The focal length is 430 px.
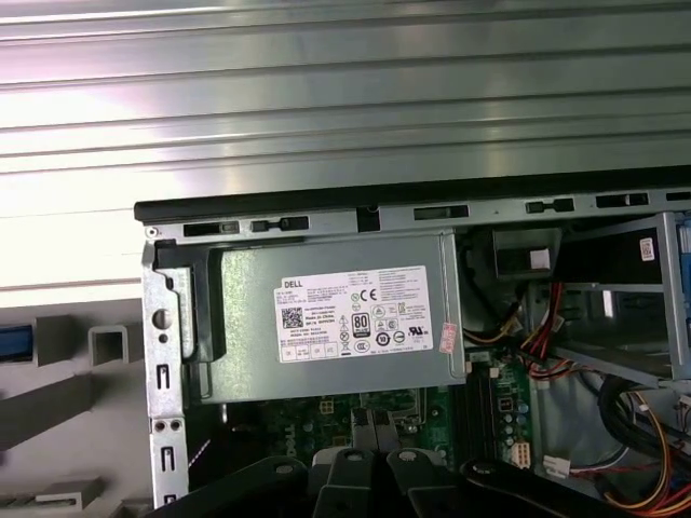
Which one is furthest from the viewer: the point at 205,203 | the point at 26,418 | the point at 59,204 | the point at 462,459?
the point at 59,204

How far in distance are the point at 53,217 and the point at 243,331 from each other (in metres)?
0.270

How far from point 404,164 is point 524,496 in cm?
32.2

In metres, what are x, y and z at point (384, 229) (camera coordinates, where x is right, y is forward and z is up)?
(0.019, 0.208, 0.017)

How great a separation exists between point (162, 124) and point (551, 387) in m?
0.413

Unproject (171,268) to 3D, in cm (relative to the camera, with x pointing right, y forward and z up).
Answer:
(-8.3, 20.2, -0.2)

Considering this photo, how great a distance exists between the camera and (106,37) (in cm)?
37.9

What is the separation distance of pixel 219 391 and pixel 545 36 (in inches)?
16.07

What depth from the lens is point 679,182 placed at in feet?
0.698

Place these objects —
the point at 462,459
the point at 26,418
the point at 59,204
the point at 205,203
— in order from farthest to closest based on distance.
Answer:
the point at 59,204, the point at 462,459, the point at 26,418, the point at 205,203

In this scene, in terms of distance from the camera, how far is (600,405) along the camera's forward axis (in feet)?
1.049

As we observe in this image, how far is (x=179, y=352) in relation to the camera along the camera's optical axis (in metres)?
0.199

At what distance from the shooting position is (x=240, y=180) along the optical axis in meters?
0.376

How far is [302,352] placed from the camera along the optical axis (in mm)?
214

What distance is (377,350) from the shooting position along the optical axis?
21.5cm

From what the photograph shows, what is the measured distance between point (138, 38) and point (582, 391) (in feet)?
1.654

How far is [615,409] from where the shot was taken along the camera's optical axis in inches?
12.61

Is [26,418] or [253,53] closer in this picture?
[26,418]

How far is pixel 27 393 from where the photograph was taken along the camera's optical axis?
294 millimetres

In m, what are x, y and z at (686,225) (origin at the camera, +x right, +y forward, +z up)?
(0.174, 0.215, 0.020)

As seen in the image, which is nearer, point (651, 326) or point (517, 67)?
point (651, 326)

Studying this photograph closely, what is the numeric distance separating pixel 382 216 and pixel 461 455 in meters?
0.242
